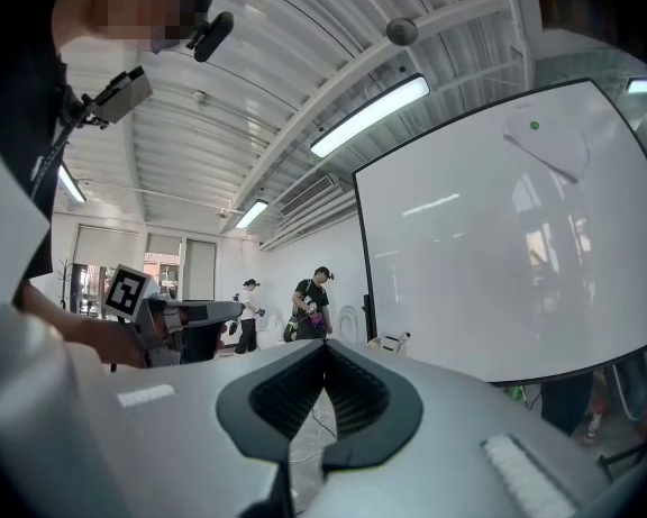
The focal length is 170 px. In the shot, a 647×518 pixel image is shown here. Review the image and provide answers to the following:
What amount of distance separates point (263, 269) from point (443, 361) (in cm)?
466.2

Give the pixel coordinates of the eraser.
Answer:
(547, 141)

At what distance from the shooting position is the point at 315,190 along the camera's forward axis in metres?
2.343

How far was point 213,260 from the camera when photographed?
152.42 inches

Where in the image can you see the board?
(492, 242)

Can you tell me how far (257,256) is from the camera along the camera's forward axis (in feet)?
14.977

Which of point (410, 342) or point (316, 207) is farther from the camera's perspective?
point (316, 207)

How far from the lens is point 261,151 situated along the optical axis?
1782 millimetres

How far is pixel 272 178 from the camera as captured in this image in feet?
7.431

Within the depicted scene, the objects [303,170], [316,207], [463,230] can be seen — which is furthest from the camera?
[316,207]

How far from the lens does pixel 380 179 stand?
63.3 centimetres

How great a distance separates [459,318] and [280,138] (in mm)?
1960

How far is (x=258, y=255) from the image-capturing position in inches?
180.94

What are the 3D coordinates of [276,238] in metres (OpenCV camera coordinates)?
(-1.057, -0.458, 3.756)

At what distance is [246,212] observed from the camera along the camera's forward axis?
2646mm

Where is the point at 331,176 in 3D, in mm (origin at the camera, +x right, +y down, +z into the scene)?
(110, -1096, 2127)

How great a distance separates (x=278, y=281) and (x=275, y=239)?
1.138m

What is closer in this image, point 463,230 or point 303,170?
point 463,230

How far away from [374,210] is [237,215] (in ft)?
10.414
